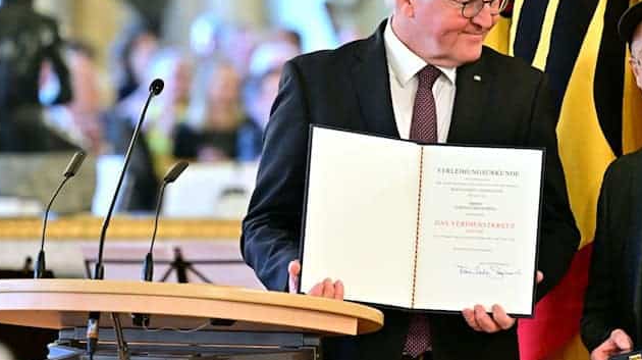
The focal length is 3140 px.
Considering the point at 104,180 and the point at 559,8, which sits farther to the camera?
the point at 104,180

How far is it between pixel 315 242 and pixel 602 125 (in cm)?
183

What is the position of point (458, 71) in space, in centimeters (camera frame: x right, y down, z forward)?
(33, -26, 761)

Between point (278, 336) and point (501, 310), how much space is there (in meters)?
0.85

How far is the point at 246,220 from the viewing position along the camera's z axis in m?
7.51

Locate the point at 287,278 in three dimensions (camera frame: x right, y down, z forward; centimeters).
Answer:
(-7, 22, 698)

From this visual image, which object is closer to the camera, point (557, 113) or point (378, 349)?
point (378, 349)

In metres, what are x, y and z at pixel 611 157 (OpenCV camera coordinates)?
(0.80, -0.06, 8.59)

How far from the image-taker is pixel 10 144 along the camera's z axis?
14.2 m

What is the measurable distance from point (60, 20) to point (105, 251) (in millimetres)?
1587

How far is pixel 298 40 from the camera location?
14117 mm

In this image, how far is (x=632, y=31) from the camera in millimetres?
7762

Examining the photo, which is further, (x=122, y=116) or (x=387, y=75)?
(x=122, y=116)

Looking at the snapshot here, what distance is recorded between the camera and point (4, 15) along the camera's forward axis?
560 inches

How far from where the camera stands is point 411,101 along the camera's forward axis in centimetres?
761

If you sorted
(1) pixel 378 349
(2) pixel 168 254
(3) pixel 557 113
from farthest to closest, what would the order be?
(2) pixel 168 254
(3) pixel 557 113
(1) pixel 378 349

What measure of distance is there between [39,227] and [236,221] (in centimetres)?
89

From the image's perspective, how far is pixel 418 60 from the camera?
7.61m

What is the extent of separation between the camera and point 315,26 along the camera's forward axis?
14139 millimetres

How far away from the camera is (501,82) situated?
7611mm

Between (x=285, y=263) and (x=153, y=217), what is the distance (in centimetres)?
711

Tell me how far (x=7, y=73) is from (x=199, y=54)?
872 millimetres

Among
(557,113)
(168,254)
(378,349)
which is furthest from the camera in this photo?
(168,254)
